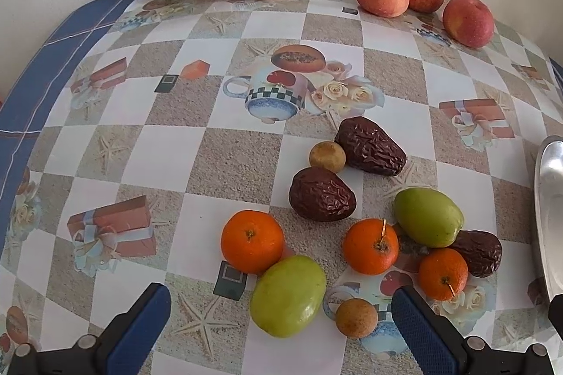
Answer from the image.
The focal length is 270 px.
Question: I'd like to know which is nearer the camera: the small brown fruit at (328,155) or the green fruit at (287,296). Answer in JSON.
Answer: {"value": "green fruit"}

Question: Could a parallel gripper set to 10 centimetres close around the green fruit at (287,296)? Answer in JSON.
Answer: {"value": true}

